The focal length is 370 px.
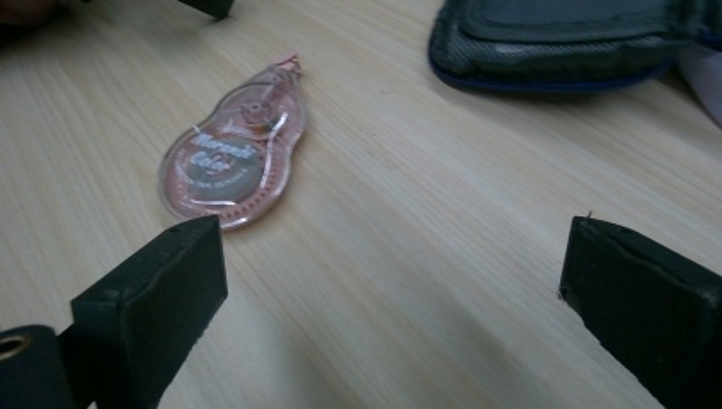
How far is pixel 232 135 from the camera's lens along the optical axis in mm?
155

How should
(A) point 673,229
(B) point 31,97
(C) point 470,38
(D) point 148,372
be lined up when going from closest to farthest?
1. (D) point 148,372
2. (A) point 673,229
3. (C) point 470,38
4. (B) point 31,97

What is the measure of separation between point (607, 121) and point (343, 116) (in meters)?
0.12

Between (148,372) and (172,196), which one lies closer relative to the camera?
(148,372)

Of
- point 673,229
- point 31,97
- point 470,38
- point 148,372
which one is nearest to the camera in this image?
point 148,372

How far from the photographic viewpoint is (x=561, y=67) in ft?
0.49

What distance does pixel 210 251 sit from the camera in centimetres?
7.9

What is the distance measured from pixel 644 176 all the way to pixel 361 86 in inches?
4.96

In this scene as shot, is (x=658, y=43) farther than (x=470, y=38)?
No

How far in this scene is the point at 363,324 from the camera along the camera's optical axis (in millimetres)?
124

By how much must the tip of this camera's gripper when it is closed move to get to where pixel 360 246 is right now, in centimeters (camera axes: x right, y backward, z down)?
(-0.9, -2.6, 0.9)

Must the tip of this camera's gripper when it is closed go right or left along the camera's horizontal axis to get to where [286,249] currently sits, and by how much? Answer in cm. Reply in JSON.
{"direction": "left", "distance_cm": 3.6}

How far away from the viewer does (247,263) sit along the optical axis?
137 millimetres

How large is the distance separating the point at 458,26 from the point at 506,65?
3.7 cm

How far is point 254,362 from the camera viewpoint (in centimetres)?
12.0

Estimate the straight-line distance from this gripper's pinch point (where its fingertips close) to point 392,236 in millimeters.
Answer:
28

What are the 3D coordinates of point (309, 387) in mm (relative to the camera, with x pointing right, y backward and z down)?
(-16, -115, 57)

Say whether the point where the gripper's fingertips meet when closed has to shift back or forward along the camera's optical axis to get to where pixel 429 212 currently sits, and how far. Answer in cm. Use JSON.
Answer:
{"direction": "forward", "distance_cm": 3.1}

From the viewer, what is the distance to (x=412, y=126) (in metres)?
0.17

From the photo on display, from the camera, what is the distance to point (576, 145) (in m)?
0.15

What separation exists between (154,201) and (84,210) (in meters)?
0.03

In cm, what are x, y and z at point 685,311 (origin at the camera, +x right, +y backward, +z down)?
(5.4, -6.1, 1.8)

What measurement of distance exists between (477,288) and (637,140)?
9.8 centimetres

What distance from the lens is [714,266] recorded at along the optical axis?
12.6cm

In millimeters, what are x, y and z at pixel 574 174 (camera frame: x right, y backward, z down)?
(86, -148, -12)

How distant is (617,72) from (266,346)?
16.7 centimetres
